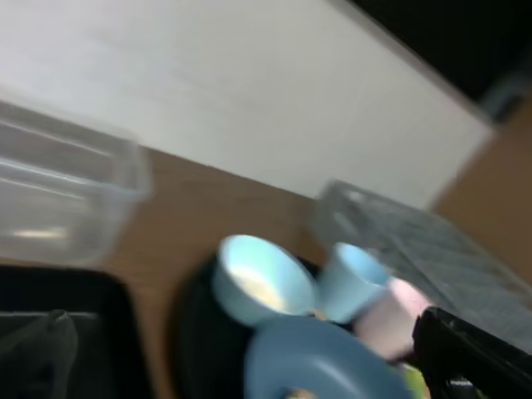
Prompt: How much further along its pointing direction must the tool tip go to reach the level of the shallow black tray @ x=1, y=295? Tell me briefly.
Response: Looks like 129 mm.

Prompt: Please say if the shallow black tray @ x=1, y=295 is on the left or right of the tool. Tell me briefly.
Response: Easy: left.

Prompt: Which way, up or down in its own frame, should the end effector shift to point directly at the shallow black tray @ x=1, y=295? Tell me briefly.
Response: Shift down.

